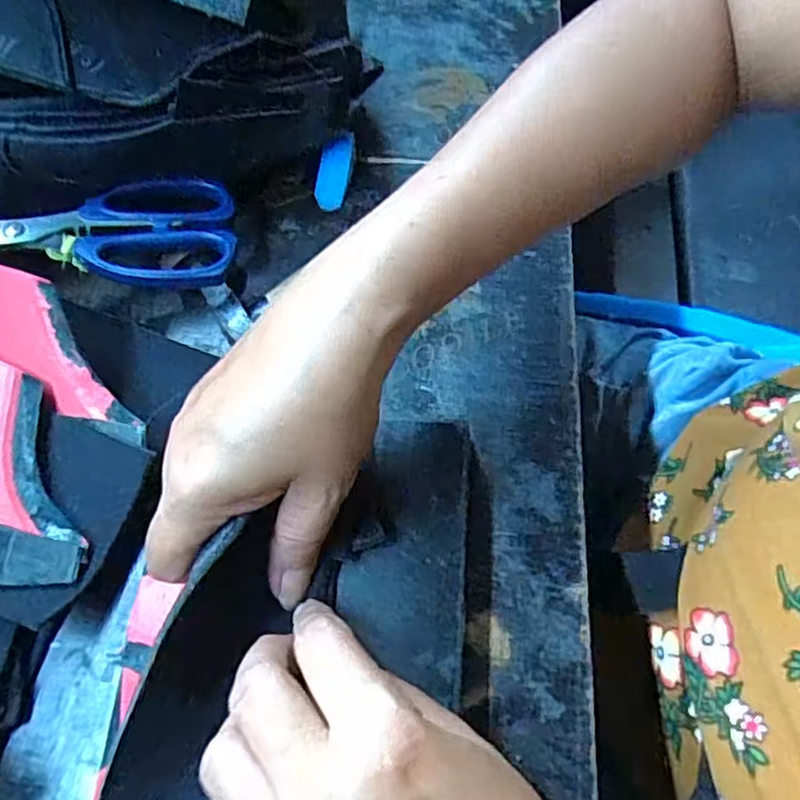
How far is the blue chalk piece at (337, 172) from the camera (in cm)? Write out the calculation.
Edge pixels: (344, 132), (327, 212)
True size ≈ 5.0 cm
Apparent size = √((344 - 327)² + (212 - 132)²) = 82 px
Focal length ≈ 680 px
Distance from the camera = focal length × true size / apparent size = 680 × 5.0 / 82 = 41.5 cm
